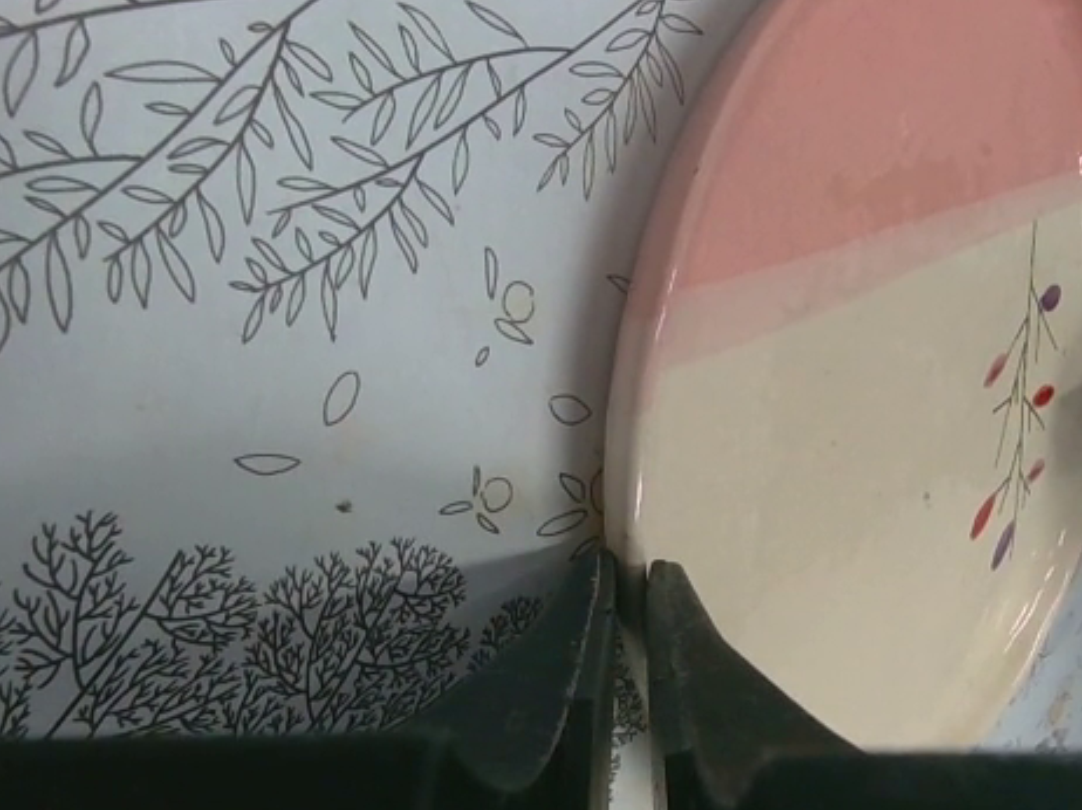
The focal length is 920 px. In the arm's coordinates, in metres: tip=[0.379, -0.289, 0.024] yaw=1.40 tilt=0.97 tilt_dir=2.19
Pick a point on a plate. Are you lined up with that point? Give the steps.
Plate: at (881, 331)
Where the gripper would land if it went straight down: (623, 578)
Offset right in the image ≈ 0.075 m
Offset up in the image ≈ 0.035 m
Image right, in the arm's axes = (cos(yaw), sin(yaw)) = (cos(1.40), sin(1.40)) = (0.170, 0.985)
Image up, in the arm's axes = (-sin(yaw), cos(yaw)) = (-0.985, 0.170)
Move = offset right * image right + offset up * image up = 0.075 * (0.170, 0.985) + 0.035 * (-0.985, 0.170) = (-0.022, 0.080) m
Target = tip + move = (0.379, -0.289) + (-0.022, 0.080) = (0.357, -0.209) m
Length of the move = sqrt((-0.022)^2 + 0.080^2) = 0.083 m
Lined up (within 0.02 m)? 0.083 >= 0.02, so no
